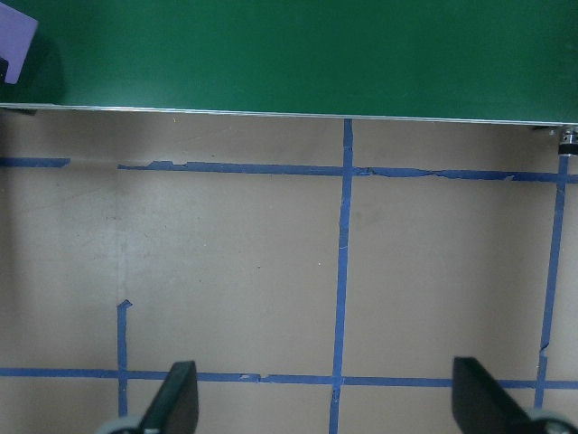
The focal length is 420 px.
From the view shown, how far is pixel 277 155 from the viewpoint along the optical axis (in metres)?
0.455

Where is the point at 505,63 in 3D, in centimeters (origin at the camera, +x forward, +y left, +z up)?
(37.8, -19.3, 13.8)

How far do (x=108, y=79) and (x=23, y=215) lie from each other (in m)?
0.199

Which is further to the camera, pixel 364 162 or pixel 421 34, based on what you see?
pixel 364 162

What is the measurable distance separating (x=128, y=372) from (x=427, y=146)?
422mm

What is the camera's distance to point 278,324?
475 millimetres

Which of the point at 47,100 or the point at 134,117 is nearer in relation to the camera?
the point at 47,100

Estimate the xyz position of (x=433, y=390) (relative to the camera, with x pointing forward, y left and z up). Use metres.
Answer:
(0.485, -0.163, -0.202)

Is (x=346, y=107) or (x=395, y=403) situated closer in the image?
(x=346, y=107)

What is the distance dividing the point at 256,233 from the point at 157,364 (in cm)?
19.0

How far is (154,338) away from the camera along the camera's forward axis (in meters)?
0.475

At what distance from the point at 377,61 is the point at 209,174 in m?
0.209

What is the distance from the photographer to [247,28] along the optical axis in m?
0.372

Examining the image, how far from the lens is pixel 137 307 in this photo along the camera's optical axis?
1.547ft

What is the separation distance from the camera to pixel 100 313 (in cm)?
47.2

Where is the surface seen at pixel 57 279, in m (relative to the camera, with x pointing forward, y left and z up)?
(0.467, 0.264, -0.071)

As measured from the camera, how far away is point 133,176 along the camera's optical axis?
0.456 m

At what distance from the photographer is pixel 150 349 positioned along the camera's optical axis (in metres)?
0.477

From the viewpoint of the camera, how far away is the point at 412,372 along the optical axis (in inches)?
19.00

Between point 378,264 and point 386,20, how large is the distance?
9.79 inches

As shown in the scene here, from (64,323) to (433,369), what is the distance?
426 mm
